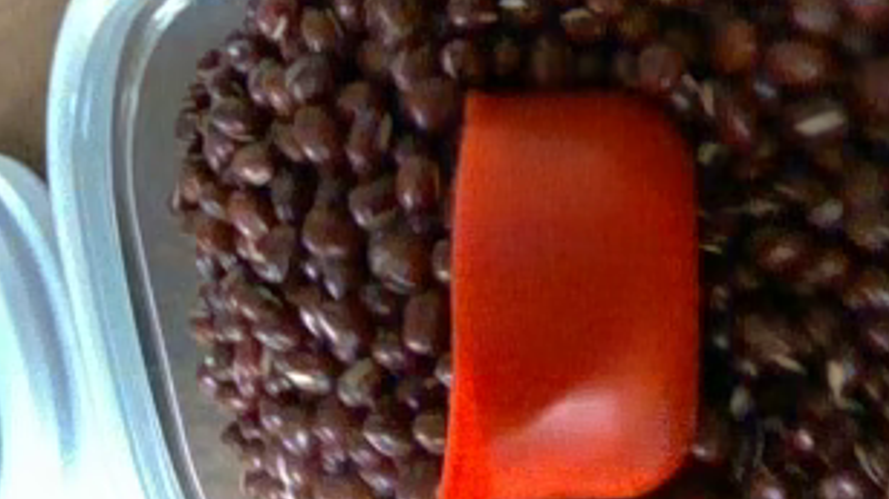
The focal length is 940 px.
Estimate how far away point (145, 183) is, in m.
0.159
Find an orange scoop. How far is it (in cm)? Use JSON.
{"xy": [572, 405], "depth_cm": 9.6}
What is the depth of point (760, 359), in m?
0.106
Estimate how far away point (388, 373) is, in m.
0.137
